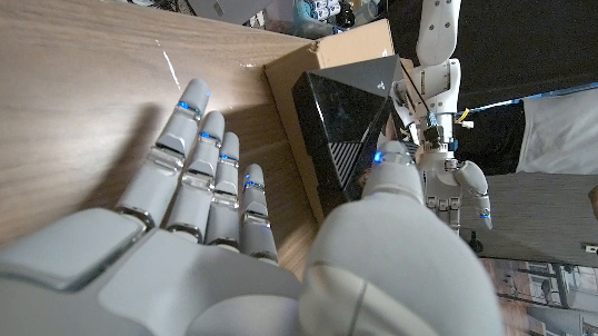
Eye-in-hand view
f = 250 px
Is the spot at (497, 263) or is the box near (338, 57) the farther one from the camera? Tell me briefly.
The more distant is the spot at (497, 263).
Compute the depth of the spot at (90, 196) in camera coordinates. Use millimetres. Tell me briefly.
It's about 123 mm away.
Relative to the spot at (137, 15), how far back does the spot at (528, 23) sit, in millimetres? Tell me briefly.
That's about 1272 mm.
